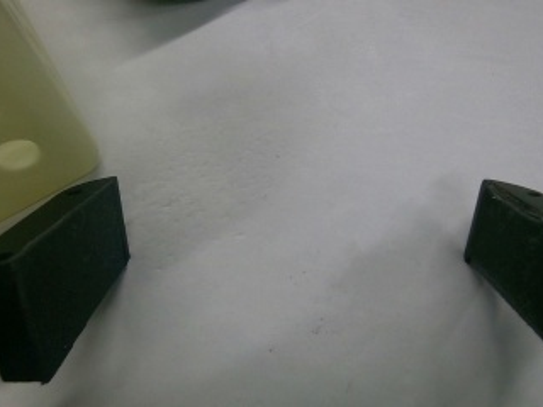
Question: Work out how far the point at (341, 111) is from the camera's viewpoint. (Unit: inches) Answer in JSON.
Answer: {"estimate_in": 4.6}

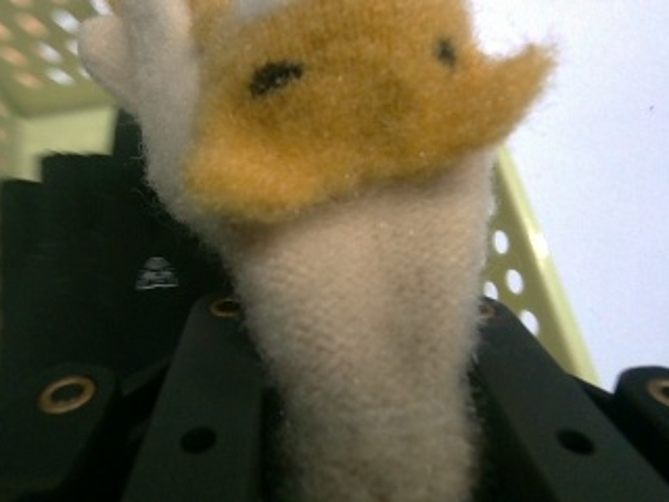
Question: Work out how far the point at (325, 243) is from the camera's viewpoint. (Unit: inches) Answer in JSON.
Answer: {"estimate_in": 2.5}

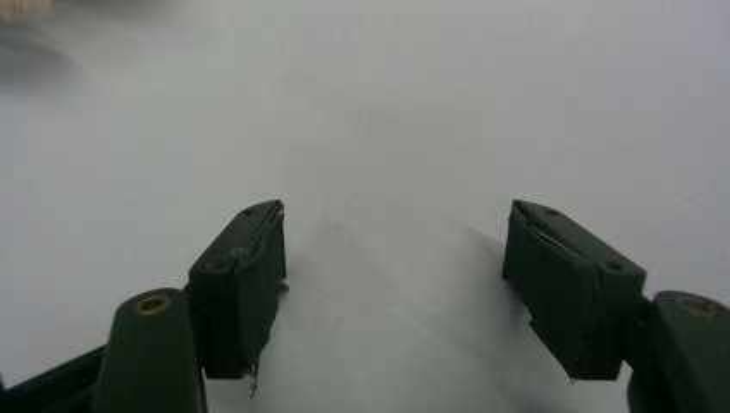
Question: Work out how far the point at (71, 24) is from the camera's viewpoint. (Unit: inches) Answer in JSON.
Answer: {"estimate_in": 6.4}

